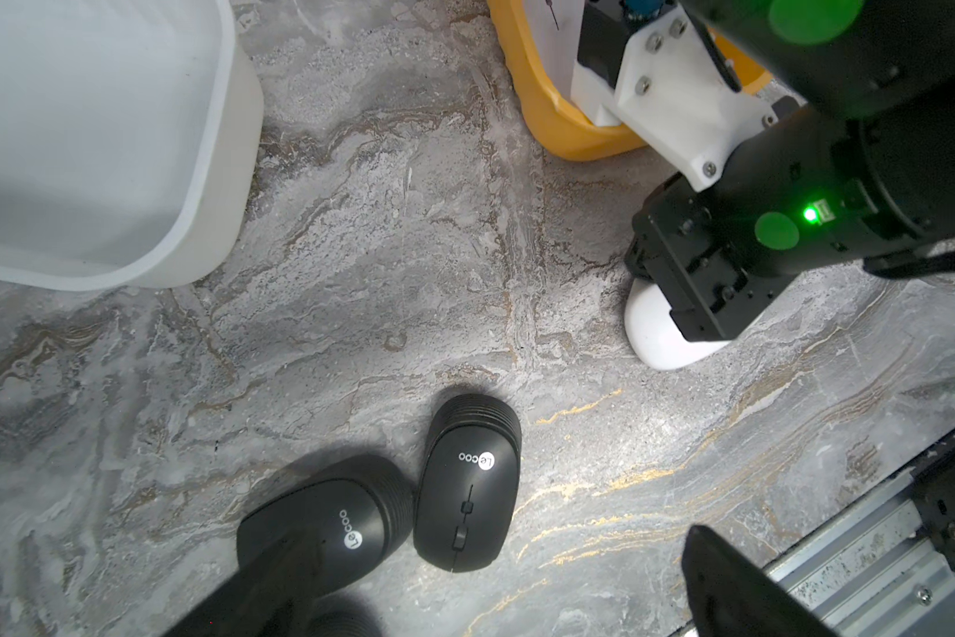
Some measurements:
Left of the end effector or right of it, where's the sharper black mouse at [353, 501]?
Left

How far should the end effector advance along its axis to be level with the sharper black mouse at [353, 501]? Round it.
9 cm

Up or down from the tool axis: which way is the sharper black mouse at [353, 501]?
Down

